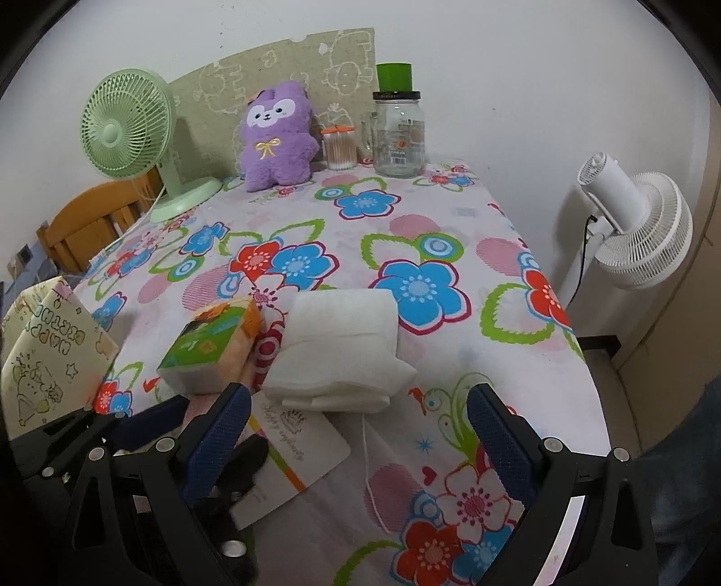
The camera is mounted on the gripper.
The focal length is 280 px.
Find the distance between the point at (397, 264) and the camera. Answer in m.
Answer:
Around 0.238 m
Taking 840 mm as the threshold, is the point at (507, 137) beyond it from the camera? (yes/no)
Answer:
No
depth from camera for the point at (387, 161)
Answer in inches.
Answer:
Around 14.9 in
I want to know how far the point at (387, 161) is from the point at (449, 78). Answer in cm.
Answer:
Around 24.1 cm
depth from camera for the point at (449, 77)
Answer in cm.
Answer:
Around 36.2 cm
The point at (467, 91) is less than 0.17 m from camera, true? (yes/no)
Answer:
No
